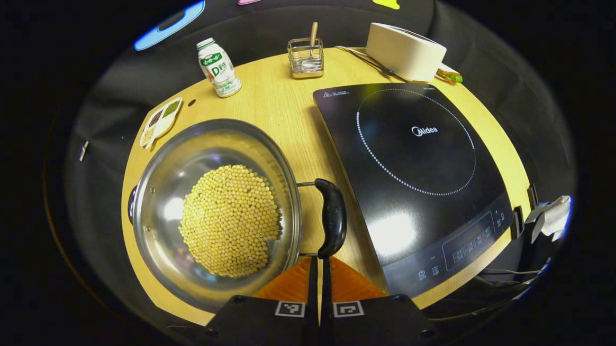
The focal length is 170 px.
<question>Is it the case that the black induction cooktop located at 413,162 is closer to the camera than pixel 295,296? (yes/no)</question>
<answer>no</answer>
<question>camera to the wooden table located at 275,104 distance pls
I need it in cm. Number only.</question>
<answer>30.9</answer>
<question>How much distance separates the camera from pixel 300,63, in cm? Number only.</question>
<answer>30.9</answer>
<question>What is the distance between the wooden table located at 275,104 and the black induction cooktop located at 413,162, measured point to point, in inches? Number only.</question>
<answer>10.6</answer>
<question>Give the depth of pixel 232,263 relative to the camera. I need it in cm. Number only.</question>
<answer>17.8</answer>
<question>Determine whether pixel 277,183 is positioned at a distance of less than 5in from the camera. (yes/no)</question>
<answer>no</answer>
